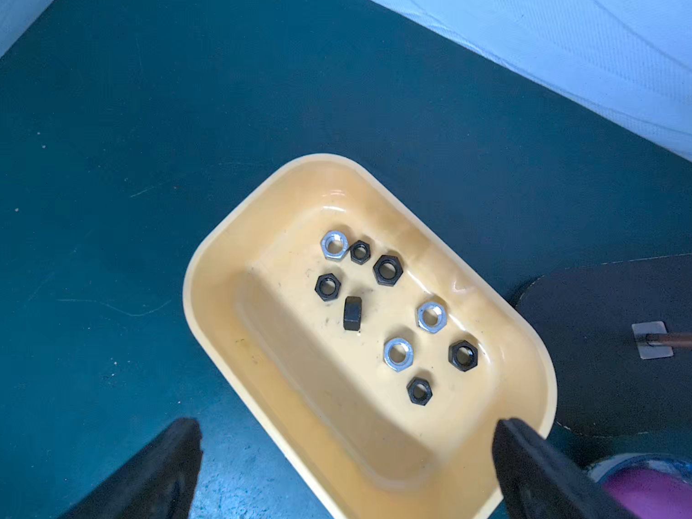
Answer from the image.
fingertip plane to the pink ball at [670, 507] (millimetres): 36
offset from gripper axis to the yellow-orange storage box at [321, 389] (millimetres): 16 left, then 113 down
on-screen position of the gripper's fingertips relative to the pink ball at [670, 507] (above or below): above
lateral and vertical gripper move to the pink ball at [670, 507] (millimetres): 185 right, then 103 down
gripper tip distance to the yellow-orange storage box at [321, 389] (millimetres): 168
